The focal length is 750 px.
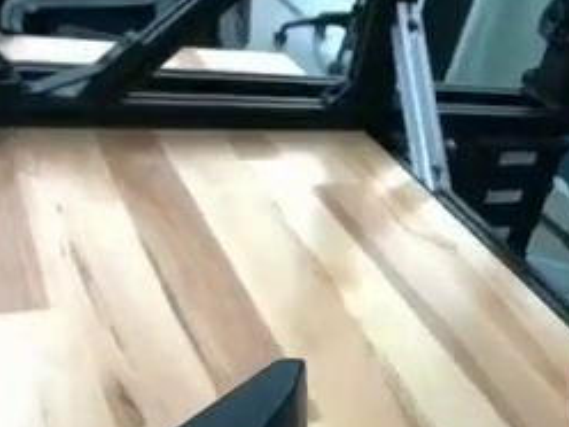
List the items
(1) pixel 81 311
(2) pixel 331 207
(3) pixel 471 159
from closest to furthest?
1. (1) pixel 81 311
2. (2) pixel 331 207
3. (3) pixel 471 159

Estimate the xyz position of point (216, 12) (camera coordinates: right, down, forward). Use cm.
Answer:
(-4.5, -14.1, 54.7)

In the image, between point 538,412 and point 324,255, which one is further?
point 324,255

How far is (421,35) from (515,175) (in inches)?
7.88

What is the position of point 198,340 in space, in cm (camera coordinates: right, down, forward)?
(-4.1, 6.3, 37.0)

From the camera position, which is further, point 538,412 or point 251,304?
point 251,304

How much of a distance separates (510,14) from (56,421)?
2693mm

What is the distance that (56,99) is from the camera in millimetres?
539

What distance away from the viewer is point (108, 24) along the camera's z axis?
204.3 cm

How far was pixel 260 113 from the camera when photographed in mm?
605

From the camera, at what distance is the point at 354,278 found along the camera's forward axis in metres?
0.440

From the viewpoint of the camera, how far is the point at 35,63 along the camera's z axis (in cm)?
57.0

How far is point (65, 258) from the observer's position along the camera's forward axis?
41.3cm

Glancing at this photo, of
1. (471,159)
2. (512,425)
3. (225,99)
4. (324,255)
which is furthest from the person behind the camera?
(471,159)

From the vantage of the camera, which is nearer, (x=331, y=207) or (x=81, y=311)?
(x=81, y=311)

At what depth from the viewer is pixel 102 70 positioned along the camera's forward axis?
54.2cm

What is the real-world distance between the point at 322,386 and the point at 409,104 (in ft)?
0.995

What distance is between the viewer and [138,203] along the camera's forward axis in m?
0.477

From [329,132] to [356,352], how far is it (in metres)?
0.284

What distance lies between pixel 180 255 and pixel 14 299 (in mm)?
92

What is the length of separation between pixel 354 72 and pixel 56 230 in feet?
0.939

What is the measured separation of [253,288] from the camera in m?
0.417

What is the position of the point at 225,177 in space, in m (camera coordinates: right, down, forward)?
(-0.038, -0.024, 0.526)
